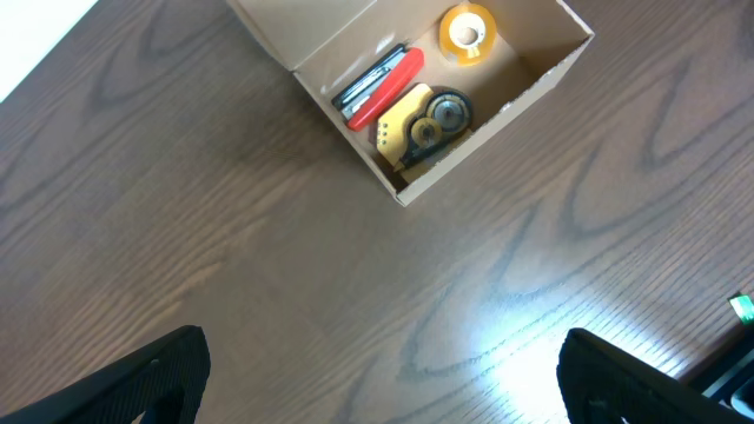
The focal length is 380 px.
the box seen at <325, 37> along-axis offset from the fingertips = 0.27m.
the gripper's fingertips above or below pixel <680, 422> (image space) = Above.
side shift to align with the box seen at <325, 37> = Left by 0.04m.
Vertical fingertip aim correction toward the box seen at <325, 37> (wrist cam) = Up.
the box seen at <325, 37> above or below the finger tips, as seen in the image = Above.
